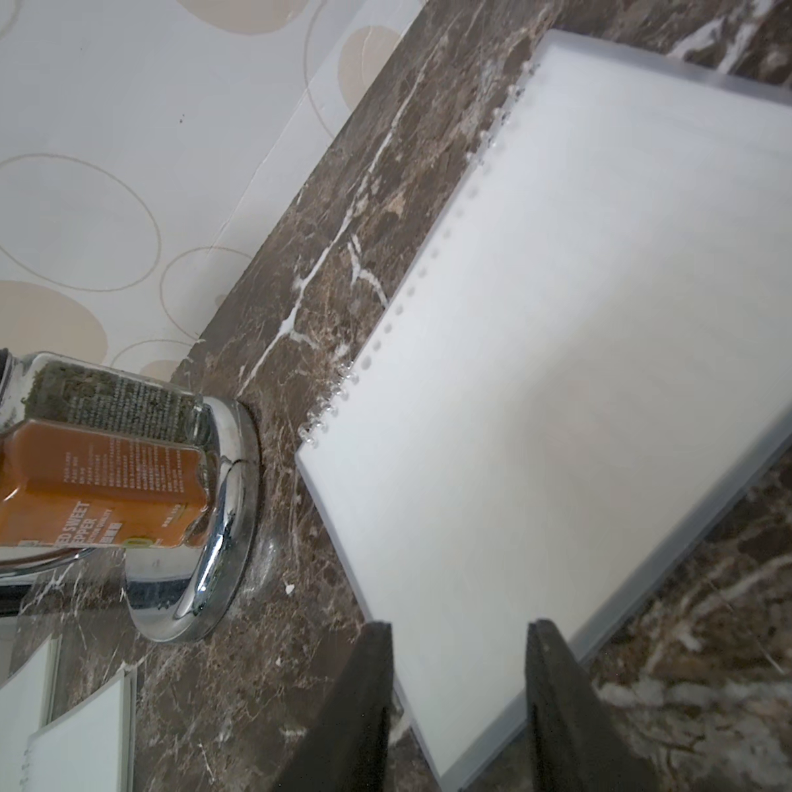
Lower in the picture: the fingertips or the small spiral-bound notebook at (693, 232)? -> The fingertips are lower in the picture.
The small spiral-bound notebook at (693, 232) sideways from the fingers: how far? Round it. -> My estimate is 0.07 m to the right.
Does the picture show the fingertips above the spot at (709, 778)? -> Yes.
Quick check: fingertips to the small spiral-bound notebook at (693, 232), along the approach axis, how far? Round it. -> The small spiral-bound notebook at (693, 232) is 0.08 m ahead.
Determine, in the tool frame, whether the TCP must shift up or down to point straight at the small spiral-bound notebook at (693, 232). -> For pointing at the small spiral-bound notebook at (693, 232), the required vertical shift in the gripper's own frame is up.
